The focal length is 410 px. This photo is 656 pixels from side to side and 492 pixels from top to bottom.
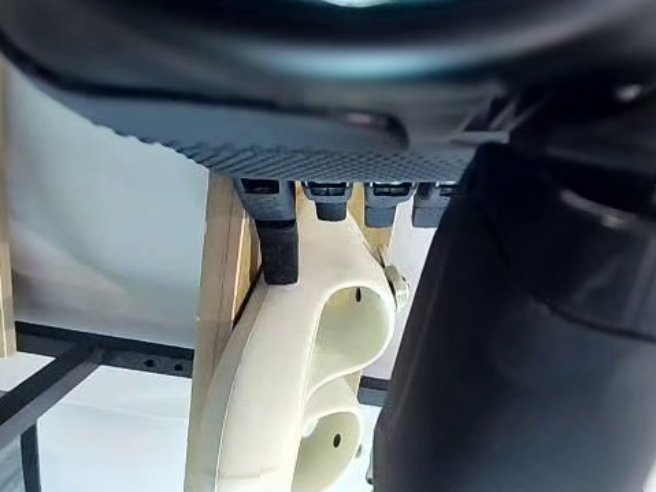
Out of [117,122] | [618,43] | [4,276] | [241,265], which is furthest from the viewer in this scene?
[4,276]

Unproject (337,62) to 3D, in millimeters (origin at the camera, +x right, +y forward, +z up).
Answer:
(1, 51, 22)

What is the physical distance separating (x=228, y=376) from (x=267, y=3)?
5.05 inches

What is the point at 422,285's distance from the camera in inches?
2.61

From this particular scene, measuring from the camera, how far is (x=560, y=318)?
46 millimetres

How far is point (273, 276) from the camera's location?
15.5 centimetres

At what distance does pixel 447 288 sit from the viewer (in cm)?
5.8

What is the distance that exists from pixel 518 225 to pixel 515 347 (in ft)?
0.051

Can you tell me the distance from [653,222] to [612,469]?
0.034 metres

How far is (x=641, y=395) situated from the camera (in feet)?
0.156

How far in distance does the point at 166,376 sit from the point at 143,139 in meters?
0.445

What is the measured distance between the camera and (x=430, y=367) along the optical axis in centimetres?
6.0

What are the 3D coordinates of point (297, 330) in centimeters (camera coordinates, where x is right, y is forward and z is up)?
(-1.2, 16.1, -3.4)

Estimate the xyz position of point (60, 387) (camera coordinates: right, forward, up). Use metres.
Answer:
(-0.250, 0.405, -0.134)

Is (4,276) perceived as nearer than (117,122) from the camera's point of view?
No

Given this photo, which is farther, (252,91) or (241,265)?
(241,265)

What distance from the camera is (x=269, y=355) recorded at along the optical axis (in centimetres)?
15.3

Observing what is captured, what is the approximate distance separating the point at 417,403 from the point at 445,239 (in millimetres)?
26

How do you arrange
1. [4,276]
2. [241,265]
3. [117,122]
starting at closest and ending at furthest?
[117,122] < [241,265] < [4,276]

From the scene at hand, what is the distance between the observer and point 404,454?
0.065m

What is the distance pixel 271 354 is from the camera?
154 millimetres

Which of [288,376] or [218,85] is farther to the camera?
[288,376]
